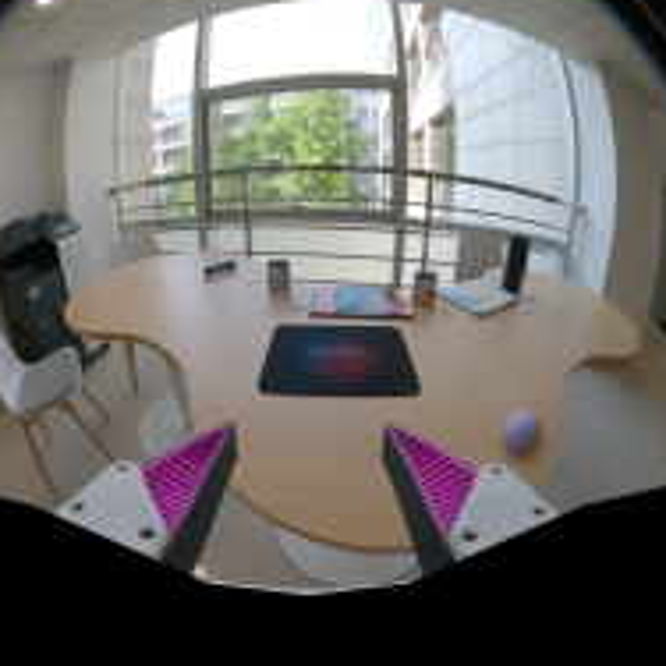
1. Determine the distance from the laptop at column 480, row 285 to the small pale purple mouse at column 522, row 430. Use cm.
72.5 cm
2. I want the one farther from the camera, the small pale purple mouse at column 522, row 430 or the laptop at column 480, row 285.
the laptop
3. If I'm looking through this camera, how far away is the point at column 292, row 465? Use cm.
39.9 cm
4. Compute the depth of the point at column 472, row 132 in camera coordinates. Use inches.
140.9 in
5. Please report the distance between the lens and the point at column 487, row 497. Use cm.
8.4 cm
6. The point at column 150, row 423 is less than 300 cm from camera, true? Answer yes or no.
yes
